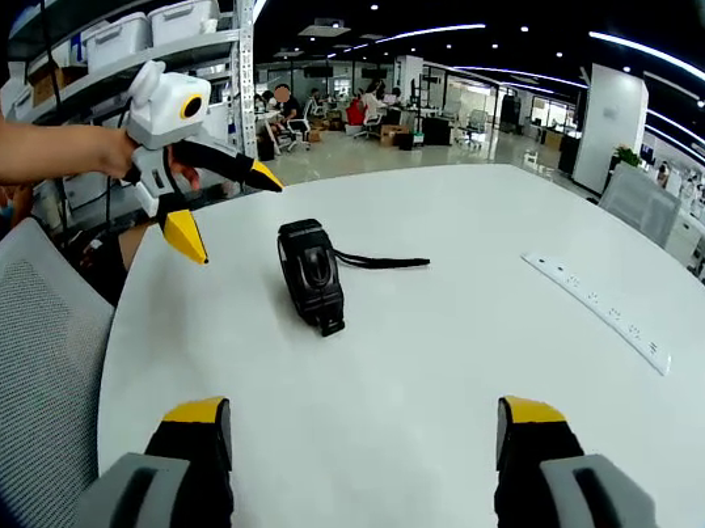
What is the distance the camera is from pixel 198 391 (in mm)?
197

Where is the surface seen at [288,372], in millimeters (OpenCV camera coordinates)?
(-55, 92, 219)

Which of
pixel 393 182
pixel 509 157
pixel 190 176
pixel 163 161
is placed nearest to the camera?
pixel 163 161

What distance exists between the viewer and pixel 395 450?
0.16m

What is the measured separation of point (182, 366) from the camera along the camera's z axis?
217 millimetres

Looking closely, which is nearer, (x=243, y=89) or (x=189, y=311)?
(x=189, y=311)

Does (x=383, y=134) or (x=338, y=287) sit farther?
(x=383, y=134)

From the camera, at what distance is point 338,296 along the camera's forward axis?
0.817ft

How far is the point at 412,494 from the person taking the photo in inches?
5.23

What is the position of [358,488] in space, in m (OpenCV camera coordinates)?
(0.002, 0.148, 0.139)

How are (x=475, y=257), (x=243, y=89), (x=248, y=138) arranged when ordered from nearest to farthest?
(x=475, y=257)
(x=243, y=89)
(x=248, y=138)

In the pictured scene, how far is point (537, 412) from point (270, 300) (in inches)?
10.85

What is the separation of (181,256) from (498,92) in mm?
6853

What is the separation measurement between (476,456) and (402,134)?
4647 mm

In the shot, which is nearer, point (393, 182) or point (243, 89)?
point (393, 182)

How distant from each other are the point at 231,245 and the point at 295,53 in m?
6.21

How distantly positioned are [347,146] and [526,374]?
4.60 metres

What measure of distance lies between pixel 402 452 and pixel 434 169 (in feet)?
2.40

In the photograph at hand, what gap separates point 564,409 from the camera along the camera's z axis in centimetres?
16.6

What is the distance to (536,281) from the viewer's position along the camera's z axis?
31.7 cm

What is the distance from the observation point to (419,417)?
0.18 metres

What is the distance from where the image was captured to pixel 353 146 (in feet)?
14.15

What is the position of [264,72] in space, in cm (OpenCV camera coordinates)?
(-190.5, -402.0, 459.8)
